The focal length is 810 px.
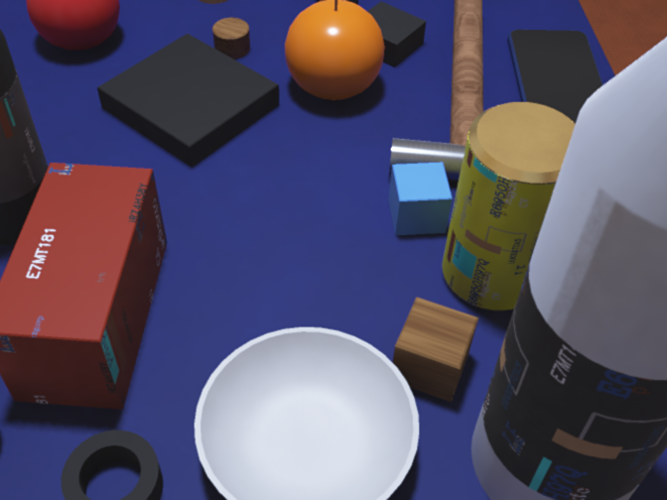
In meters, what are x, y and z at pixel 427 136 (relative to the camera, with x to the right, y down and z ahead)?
(0.072, -0.088, 0.630)

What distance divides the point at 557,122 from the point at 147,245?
0.829ft

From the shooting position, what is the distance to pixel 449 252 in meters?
0.515

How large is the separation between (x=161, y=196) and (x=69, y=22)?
0.590ft

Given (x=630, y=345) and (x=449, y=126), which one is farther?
(x=449, y=126)

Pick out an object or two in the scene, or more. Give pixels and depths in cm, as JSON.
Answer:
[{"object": "block", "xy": [398, 32], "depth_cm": 67.9}, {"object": "cube", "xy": [419, 198], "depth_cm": 53.7}, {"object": "cylinder", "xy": [231, 37], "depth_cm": 67.0}]

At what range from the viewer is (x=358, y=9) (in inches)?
24.40

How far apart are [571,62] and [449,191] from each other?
8.69 inches

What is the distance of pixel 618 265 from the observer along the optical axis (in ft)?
0.910

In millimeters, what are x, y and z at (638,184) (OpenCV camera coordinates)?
(96, -21, 258)

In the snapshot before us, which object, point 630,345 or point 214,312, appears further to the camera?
point 214,312

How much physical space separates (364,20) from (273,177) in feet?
0.455

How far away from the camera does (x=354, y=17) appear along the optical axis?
2.001 feet

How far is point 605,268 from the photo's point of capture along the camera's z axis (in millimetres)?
283

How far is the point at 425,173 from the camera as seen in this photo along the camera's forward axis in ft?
1.814

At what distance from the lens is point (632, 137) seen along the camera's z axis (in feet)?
0.851

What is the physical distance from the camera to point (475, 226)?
0.472m

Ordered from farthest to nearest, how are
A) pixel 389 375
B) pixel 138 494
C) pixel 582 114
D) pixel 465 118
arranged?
pixel 465 118 → pixel 389 375 → pixel 138 494 → pixel 582 114
